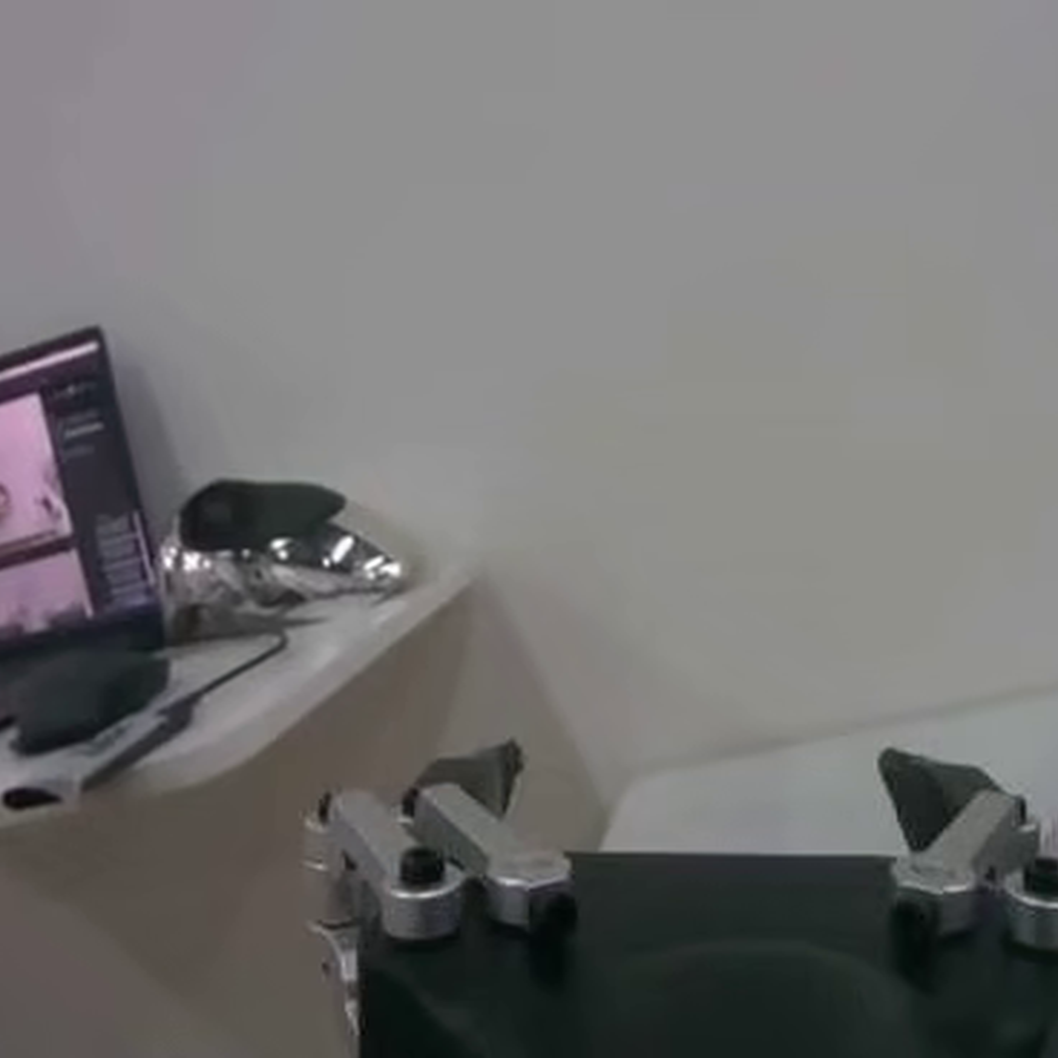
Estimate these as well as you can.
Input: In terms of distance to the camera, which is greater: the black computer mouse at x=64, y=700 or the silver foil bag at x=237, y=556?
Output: The silver foil bag.
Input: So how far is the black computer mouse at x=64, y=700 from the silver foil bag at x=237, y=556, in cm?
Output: 21.1cm.
